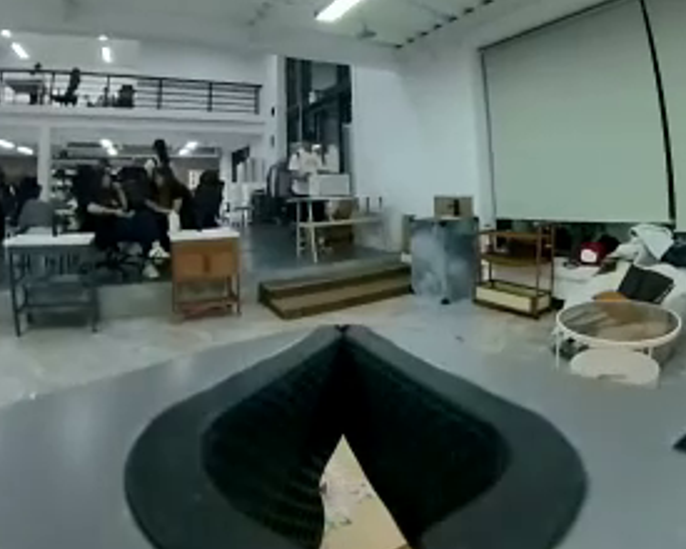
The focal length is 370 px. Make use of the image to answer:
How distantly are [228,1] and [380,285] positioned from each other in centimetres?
324.8

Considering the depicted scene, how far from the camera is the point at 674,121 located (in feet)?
7.037

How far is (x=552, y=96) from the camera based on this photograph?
9.603 feet

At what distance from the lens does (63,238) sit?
283.6 centimetres

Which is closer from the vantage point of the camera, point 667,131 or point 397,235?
point 667,131

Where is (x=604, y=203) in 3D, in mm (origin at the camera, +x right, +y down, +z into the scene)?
(2234, -473, 2831)

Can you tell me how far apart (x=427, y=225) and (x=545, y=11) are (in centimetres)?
233.3

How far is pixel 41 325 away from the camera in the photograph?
9.625 ft

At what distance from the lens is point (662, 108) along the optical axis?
218.9 centimetres

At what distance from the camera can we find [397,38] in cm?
380.6

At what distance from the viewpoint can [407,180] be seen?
4.601 meters

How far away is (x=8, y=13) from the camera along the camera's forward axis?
2.070 metres

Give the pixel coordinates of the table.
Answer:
(352, 525)

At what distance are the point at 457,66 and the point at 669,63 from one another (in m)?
2.111

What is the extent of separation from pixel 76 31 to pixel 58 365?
2.891m

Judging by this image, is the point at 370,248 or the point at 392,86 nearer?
the point at 392,86

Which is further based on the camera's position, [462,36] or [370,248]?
[370,248]

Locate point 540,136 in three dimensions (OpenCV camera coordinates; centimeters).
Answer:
(190.2, -121.5, 317.2)
